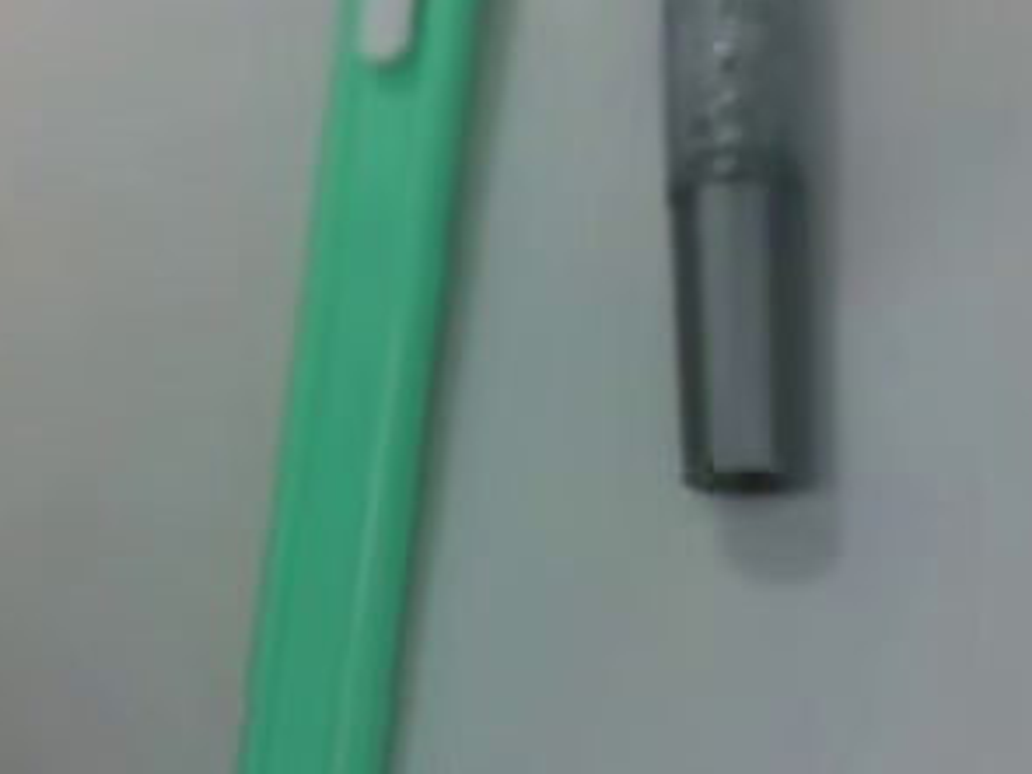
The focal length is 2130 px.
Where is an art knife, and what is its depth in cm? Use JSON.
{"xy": [355, 387], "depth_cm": 22.8}
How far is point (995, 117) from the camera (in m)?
0.215
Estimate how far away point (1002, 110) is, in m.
0.215
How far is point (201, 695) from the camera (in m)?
0.238
